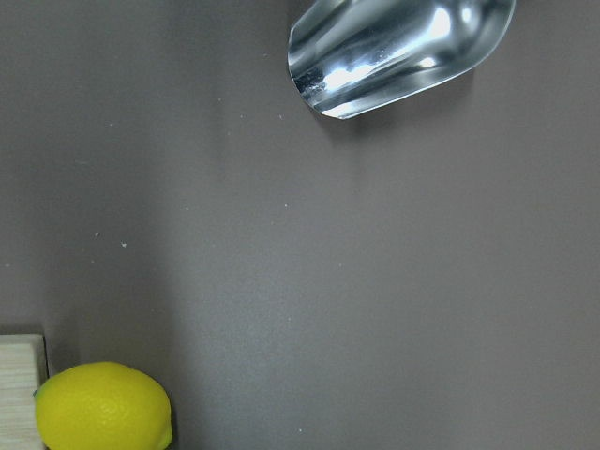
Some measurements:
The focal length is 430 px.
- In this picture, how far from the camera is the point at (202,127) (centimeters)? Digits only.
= 30.1
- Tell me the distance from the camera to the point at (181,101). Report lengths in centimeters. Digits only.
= 29.7
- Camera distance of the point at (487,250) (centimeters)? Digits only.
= 34.1
